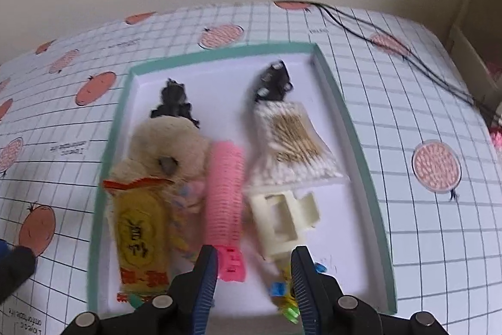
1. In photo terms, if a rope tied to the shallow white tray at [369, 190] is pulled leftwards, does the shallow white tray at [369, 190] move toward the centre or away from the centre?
Toward the centre.
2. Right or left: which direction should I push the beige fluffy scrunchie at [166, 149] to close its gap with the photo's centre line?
Right.
